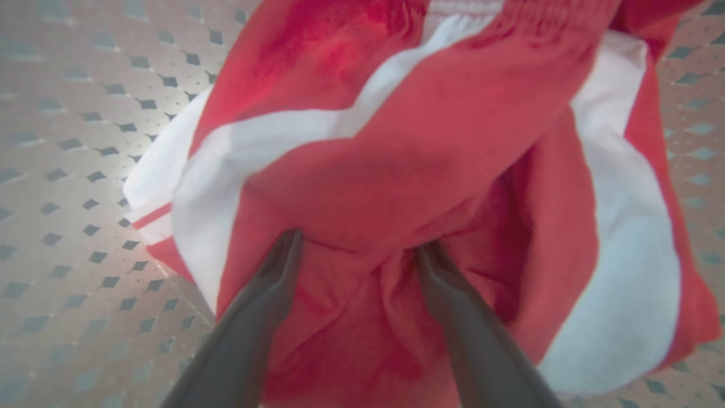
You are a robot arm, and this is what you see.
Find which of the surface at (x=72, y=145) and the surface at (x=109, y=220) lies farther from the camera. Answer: the surface at (x=109, y=220)
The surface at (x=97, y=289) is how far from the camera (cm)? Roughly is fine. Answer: approximately 13 cm
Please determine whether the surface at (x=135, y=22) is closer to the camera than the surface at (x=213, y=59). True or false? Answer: true
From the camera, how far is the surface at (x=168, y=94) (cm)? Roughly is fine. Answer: approximately 13 cm
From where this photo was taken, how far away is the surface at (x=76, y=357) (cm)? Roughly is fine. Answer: approximately 11 cm
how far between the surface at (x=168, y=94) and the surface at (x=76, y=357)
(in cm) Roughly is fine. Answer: approximately 12 cm
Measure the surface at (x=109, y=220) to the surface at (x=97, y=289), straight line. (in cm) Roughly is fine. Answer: approximately 4 cm
